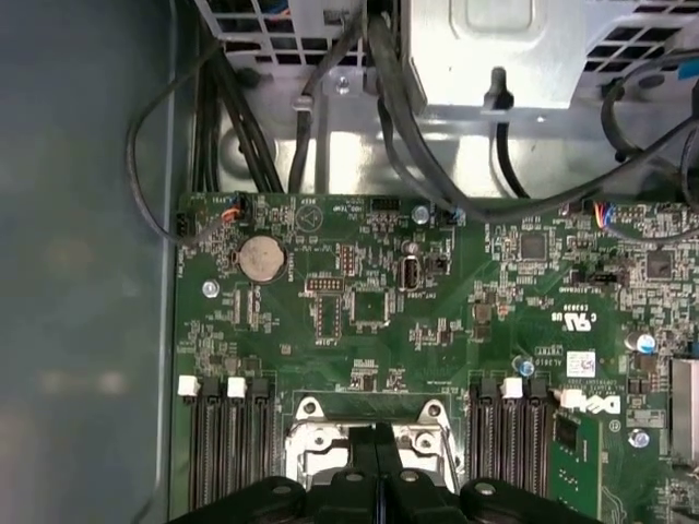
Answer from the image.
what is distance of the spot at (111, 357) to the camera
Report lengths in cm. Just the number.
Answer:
15.0
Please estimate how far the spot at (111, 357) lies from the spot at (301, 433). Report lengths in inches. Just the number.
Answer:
3.3
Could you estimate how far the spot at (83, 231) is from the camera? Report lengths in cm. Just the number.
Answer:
13.1
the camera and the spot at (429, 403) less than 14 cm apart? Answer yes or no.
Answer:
No.
